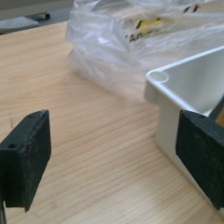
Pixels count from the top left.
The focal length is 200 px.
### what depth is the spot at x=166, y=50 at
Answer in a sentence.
I'd say 8.0 inches.

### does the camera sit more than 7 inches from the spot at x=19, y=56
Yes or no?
Yes.

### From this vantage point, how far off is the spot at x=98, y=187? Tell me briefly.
Around 7.4 inches.

